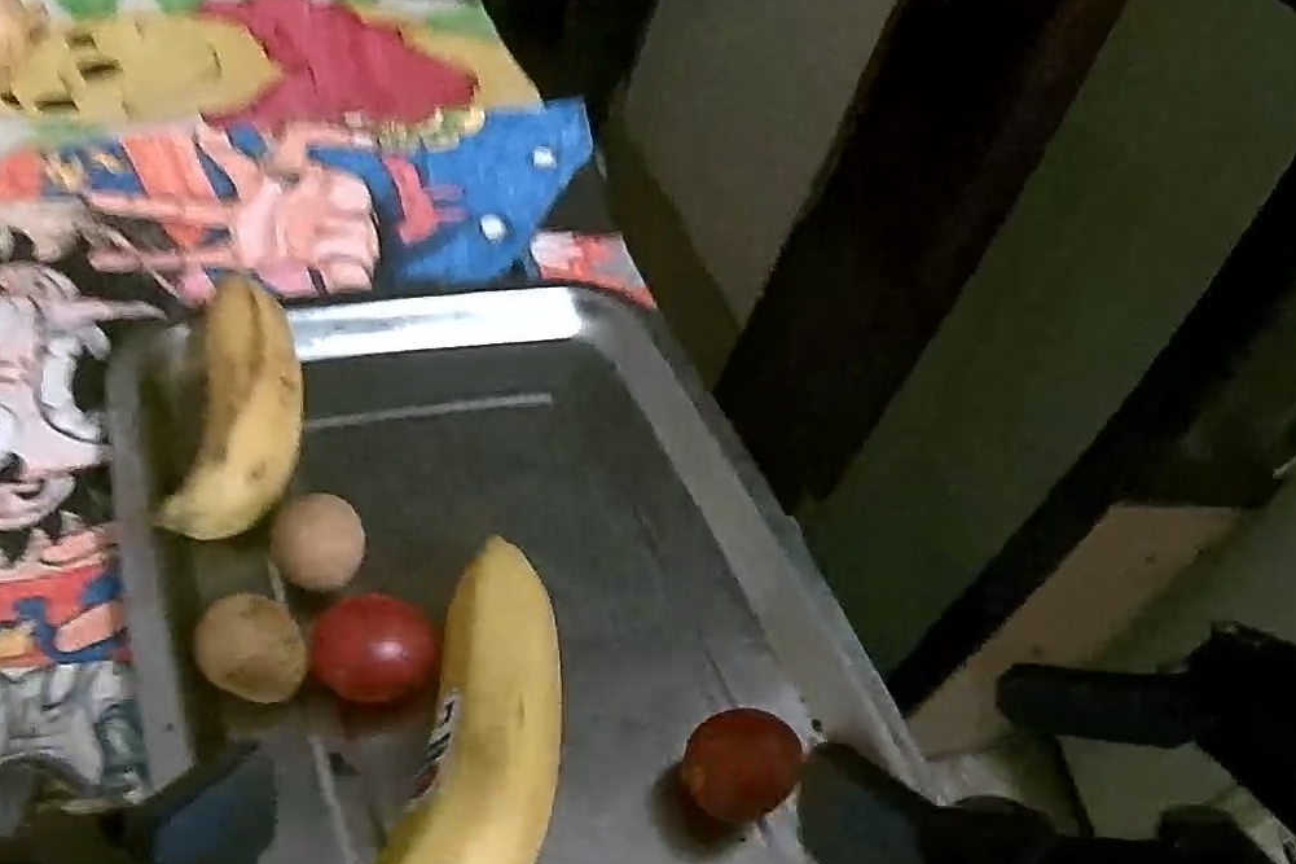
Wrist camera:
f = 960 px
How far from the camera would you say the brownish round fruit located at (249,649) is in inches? around 9.1 inches
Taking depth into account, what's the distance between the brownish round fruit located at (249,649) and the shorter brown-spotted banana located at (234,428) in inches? around 2.8 inches
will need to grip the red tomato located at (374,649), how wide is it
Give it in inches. around 1.3 inches
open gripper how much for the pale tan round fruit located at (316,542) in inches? around 1.0 inches
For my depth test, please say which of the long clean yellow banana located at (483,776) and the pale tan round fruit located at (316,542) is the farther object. the pale tan round fruit
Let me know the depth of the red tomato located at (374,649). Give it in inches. around 9.4 inches
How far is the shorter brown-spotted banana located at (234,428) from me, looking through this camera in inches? around 10.5 inches
